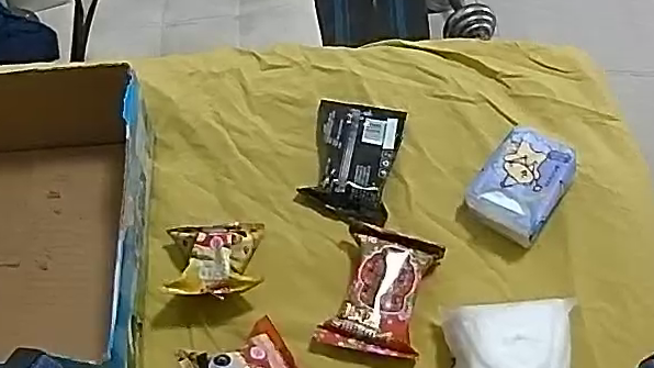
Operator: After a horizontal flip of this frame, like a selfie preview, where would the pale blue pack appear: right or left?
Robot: left
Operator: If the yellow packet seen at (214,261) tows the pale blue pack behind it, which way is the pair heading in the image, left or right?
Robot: left
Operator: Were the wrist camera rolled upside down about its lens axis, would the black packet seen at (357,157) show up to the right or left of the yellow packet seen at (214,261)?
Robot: left
